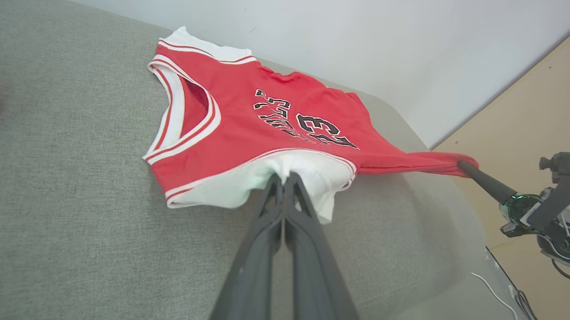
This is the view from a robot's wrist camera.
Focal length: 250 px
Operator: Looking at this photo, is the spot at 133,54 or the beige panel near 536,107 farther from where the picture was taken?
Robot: beige panel near 536,107
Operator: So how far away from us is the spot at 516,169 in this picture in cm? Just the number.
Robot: 113
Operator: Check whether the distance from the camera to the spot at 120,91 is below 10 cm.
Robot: No.
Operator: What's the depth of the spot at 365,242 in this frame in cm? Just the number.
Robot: 32
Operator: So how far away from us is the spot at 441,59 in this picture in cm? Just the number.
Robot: 97
